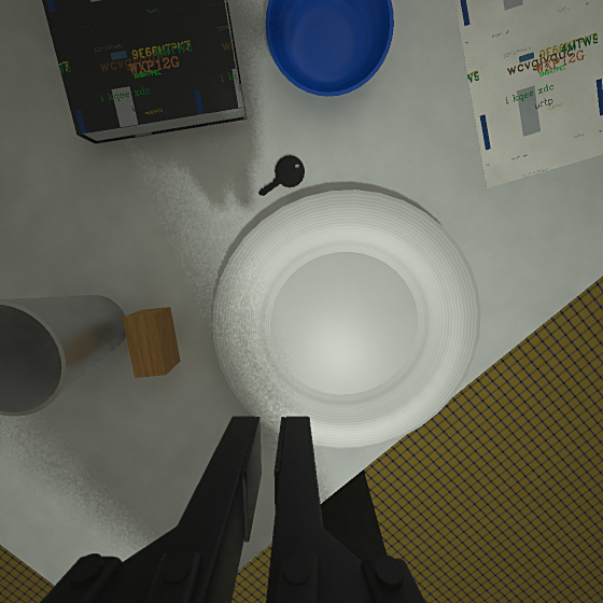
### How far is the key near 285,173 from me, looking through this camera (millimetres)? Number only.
275

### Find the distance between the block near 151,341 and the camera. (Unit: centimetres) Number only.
27.2

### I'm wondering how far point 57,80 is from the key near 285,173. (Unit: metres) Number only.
0.212

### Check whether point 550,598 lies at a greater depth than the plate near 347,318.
Yes

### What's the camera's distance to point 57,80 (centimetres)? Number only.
26.5

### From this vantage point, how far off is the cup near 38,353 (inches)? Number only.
10.5

